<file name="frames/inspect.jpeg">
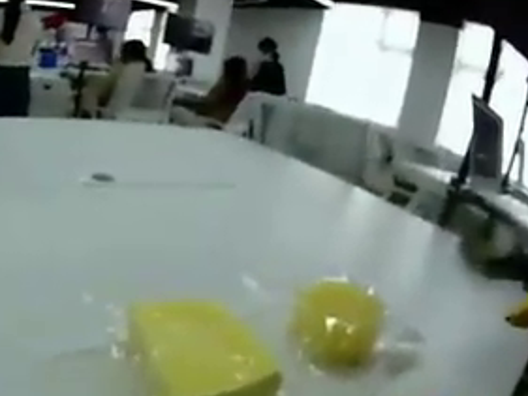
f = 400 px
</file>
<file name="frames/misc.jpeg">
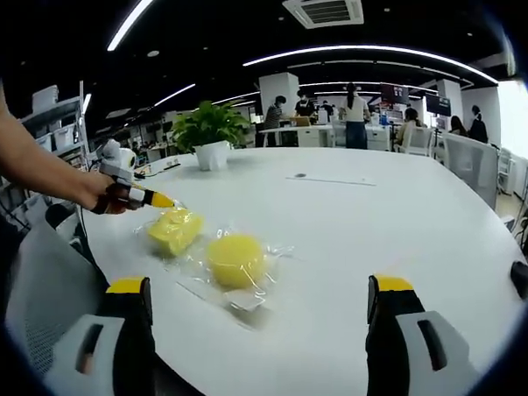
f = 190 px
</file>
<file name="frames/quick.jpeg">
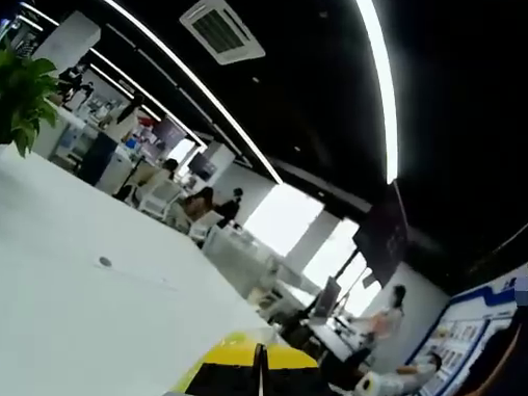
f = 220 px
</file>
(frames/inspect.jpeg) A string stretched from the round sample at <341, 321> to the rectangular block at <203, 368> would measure 0.134 m.
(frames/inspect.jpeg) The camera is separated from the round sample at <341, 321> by 0.297 m.
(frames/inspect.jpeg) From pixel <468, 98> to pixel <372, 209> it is 4.500 m.
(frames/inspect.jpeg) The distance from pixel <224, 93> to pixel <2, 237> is 3.247 m.
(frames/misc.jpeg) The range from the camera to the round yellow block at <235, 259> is 0.223 m.
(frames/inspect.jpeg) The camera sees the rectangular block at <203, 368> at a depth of 0.200 m.
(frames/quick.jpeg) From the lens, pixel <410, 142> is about 2.155 m away.
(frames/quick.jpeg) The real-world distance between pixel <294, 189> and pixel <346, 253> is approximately 2.274 m.
